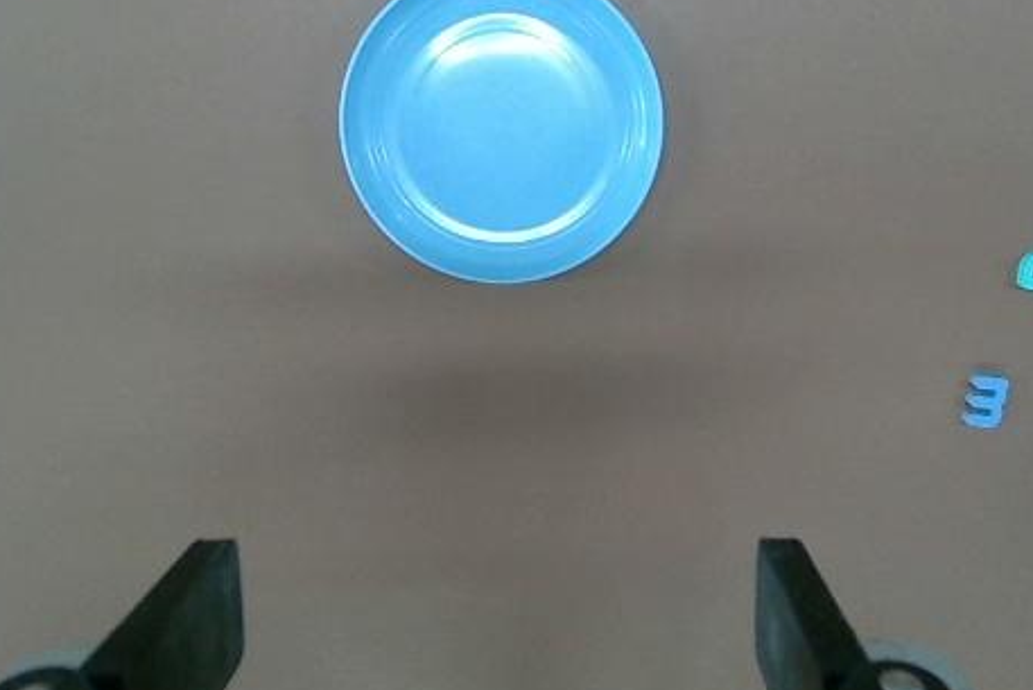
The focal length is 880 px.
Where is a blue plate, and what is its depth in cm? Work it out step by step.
Location: (500, 114)
Opposite edges: (340, 121), (661, 121)
Span in the image = 661 - 340 = 321 px
Physical span ≈ 19.7 cm
Depth = focal length · physical span / span in the image = 880 · 19.7 / 321 = 54.0 cm
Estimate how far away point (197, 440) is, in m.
0.589
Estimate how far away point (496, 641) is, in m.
0.622
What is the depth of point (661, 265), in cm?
57.8
